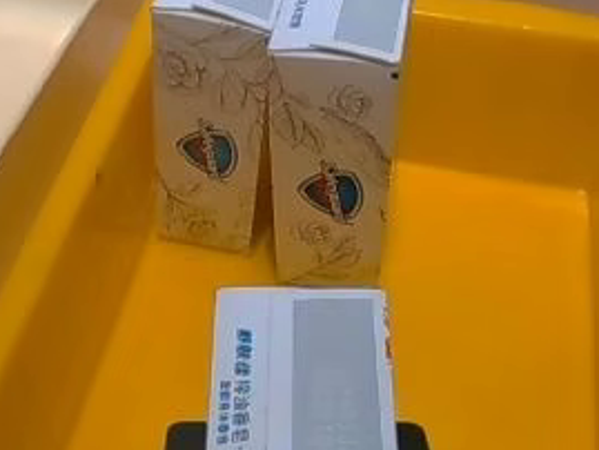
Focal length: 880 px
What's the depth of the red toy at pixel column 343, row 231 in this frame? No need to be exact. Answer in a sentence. This image doesn't seem to have a red toy in it.
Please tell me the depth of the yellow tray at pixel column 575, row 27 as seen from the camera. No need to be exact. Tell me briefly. Roughly 12 inches from the viewpoint.
